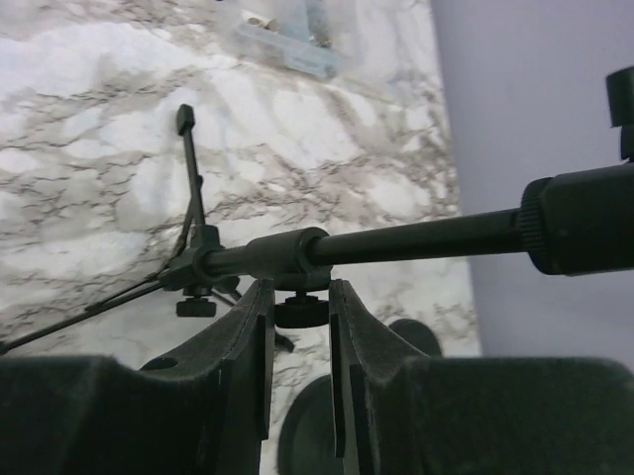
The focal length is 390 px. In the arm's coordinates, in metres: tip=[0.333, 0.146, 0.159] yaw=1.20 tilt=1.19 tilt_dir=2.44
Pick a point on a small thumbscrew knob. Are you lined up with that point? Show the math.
Small thumbscrew knob: pixel (300, 312)
Going straight down, the gripper lands at: (303, 291)
Error right in the picture: about -0.005 m
Error up in the picture: about -0.008 m
Picture right, in the arm's axes = (cos(yaw), sin(yaw)) = (cos(1.20), sin(1.20)) = (0.362, 0.932)
Picture up, in the arm's axes = (-sin(yaw), cos(yaw)) = (-0.932, 0.362)
Move = error right * picture right + error up * picture up = -0.005 * (0.362, 0.932) + (-0.008) * (-0.932, 0.362) = (0.006, -0.008) m
Target = tip + move = (0.333, 0.146) + (0.006, -0.008) = (0.339, 0.138) m
Length of the move = sqrt(0.006^2 + (-0.008)^2) = 0.010 m
Lined up (within 0.02 m)? 0.010 < 0.02, so yes
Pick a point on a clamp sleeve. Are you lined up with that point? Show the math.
Clamp sleeve: pixel (286, 254)
Going straight down, the gripper lands at: (303, 291)
Error right in the picture: about -0.010 m
Error up in the picture: about 0.012 m
Picture right, in the arm's axes = (cos(yaw), sin(yaw)) = (cos(1.20), sin(1.20)) = (0.362, 0.932)
Picture up, in the arm's axes = (-sin(yaw), cos(yaw)) = (-0.932, 0.362)
Move = error right * picture right + error up * picture up = -0.010 * (0.362, 0.932) + 0.012 * (-0.932, 0.362) = (-0.015, -0.005) m
Target = tip + move = (0.333, 0.146) + (-0.015, -0.005) = (0.318, 0.141) m
Length of the move = sqrt((-0.015)^2 + (-0.005)^2) = 0.016 m
Lined up (within 0.02 m)? 0.016 < 0.02, so yes
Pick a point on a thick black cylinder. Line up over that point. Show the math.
Thick black cylinder: pixel (584, 220)
Going straight down, the gripper lands at: (303, 291)
Error right in the picture: about 0.001 m
Error up in the picture: about 0.008 m
Picture right, in the arm's axes = (cos(yaw), sin(yaw)) = (cos(1.20), sin(1.20)) = (0.362, 0.932)
Picture up, in the arm's axes = (-sin(yaw), cos(yaw)) = (-0.932, 0.362)
Move = error right * picture right + error up * picture up = 0.001 * (0.362, 0.932) + 0.008 * (-0.932, 0.362) = (-0.007, 0.004) m
Target = tip + move = (0.333, 0.146) + (-0.007, 0.004) = (0.326, 0.150) m
Length of the move = sqrt((-0.007)^2 + 0.004^2) = 0.008 m
Already lined up (within 0.02 m)? 0.008 < 0.02, so yes
